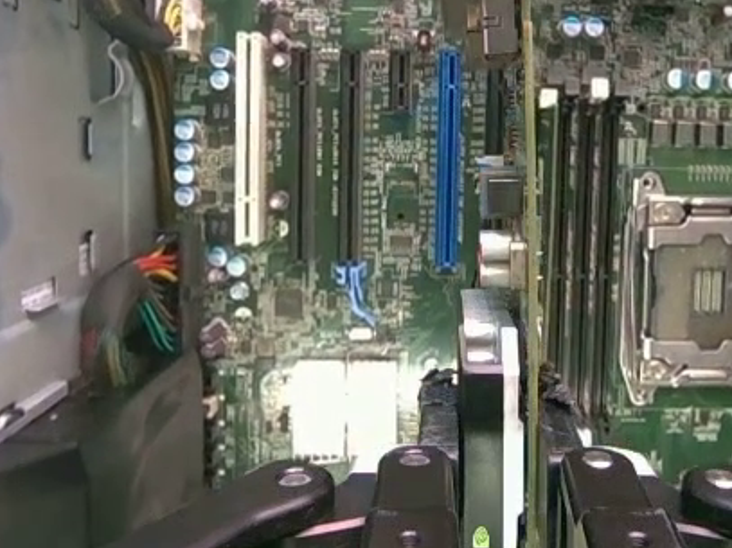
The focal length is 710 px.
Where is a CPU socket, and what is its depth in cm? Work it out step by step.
Pixel: (705, 261)
Opposite edges: (706, 196), (706, 385)
Size in pixels = 385 − 196 = 189 px
True size ≈ 8.3 cm
Distance from the camera = focal length × true size ÷ size in pixels = 710 × 8.3 ÷ 189 = 31.2 cm
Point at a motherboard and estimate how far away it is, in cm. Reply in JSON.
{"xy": [725, 99], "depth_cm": 30.6}
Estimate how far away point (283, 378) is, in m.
0.304
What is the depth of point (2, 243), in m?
0.190
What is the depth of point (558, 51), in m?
0.301
